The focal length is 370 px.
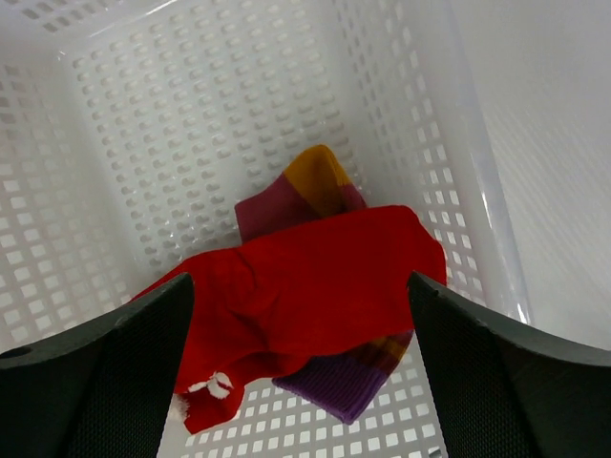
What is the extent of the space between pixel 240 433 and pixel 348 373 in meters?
0.10

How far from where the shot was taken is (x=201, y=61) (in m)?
0.25

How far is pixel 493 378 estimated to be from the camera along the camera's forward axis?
0.08 meters

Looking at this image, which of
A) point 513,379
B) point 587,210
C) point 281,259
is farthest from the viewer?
point 587,210

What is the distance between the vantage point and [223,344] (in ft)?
0.75

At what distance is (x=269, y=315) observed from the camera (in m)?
0.23

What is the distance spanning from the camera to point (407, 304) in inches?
7.74

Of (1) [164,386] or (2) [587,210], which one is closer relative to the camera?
(1) [164,386]

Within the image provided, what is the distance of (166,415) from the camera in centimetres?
11.9

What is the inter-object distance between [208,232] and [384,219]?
0.13 meters

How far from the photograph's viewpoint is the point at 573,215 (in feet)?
0.80

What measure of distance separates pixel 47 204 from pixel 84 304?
0.228 feet

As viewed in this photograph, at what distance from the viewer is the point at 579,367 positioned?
0.06 meters

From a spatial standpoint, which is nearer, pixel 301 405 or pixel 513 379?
pixel 513 379

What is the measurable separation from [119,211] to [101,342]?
0.711 ft

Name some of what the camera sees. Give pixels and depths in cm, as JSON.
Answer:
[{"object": "red sock", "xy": [315, 281], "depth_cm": 20.5}]

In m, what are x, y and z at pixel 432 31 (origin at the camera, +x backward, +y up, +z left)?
(-0.149, 0.080, -0.052)

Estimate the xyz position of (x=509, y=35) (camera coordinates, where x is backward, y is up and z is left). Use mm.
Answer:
(-228, 120, -127)
